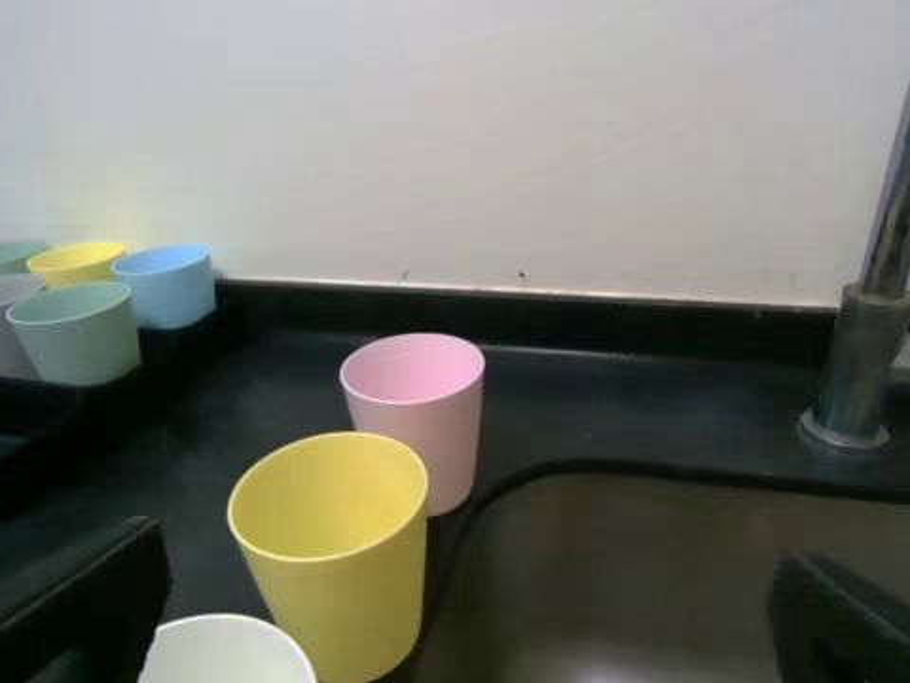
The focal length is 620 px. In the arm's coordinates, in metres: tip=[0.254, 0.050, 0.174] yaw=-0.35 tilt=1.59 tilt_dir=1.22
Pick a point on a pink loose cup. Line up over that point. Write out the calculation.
Pink loose cup: pixel (414, 418)
Going straight down, the gripper lands: below the picture
Offset right in the picture ~ -0.036 m
Offset up in the picture ~ 0.181 m
Picture right, in the arm's axes = (cos(yaw), sin(yaw)) = (cos(-0.35), sin(-0.35)) = (0.939, -0.343)
Picture up, in the arm's axes = (-sin(yaw), cos(yaw)) = (0.343, 0.939)
Move = offset right * picture right + offset up * picture up = -0.036 * (0.939, -0.343) + 0.181 * (0.343, 0.939) = (0.028, 0.182) m
Target = tip + move = (0.254, 0.050) + (0.028, 0.182) = (0.282, 0.232) m
Length of the move = sqrt(0.028**2 + 0.182**2) = 0.184 m
Lined up before the move (within 0.02 m)? 0.184 >= 0.02, so no
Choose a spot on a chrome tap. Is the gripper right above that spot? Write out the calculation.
Chrome tap: pixel (899, 226)
Going straight down, the gripper lands: below the picture
Offset right in the picture ~ 0.237 m
Offset up in the picture ~ 0.275 m
Picture right, in the arm's axes = (cos(yaw), sin(yaw)) = (cos(-0.35), sin(-0.35)) = (0.939, -0.343)
Picture up, in the arm's axes = (-sin(yaw), cos(yaw)) = (0.343, 0.939)
Move = offset right * picture right + offset up * picture up = 0.237 * (0.939, -0.343) + 0.275 * (0.343, 0.939) = (0.317, 0.177) m
Target = tip + move = (0.254, 0.050) + (0.317, 0.177) = (0.571, 0.227) m
Length of the move = sqrt(0.317**2 + 0.177**2) = 0.363 m
Lined up (within 0.02 m)? 0.363 >= 0.02, so no
